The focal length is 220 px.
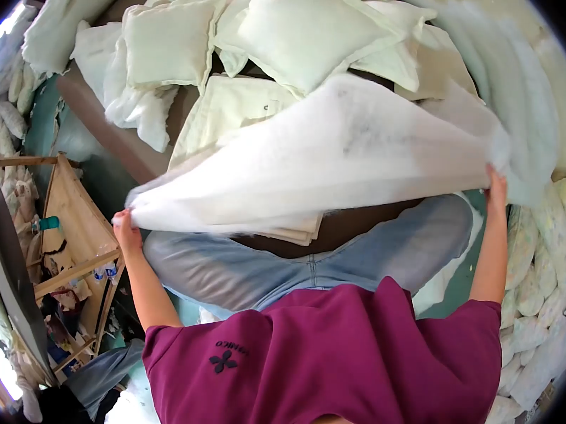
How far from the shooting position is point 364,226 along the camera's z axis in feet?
1.785

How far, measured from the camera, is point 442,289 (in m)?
0.863

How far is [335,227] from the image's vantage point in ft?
1.804

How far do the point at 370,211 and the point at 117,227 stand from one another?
2.113ft

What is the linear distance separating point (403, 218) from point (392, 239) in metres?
0.072

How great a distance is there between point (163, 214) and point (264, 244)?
0.272m

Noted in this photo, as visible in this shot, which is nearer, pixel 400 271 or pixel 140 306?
pixel 140 306

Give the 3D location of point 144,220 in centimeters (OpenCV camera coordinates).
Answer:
(-32.2, 1.9, 43.3)

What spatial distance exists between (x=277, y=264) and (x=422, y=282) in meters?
0.372

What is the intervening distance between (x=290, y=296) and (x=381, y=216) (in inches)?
12.53

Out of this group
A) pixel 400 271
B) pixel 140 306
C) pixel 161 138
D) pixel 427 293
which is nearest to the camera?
pixel 140 306

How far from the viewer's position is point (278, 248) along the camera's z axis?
564 millimetres

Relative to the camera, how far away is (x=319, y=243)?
56.2 cm

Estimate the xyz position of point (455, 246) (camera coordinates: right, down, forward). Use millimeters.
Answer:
(431, 81, 407)

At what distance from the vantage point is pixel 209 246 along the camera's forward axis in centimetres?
51.2

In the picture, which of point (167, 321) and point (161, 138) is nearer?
point (167, 321)

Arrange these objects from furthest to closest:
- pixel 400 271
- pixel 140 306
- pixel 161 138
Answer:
1. pixel 161 138
2. pixel 400 271
3. pixel 140 306

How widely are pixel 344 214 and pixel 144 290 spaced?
51.6 centimetres

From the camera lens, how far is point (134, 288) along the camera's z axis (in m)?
0.382

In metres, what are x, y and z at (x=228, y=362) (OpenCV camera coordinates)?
(-0.070, 0.198, 0.228)

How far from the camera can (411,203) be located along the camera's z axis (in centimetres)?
50.9

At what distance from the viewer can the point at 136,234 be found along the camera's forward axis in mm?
441
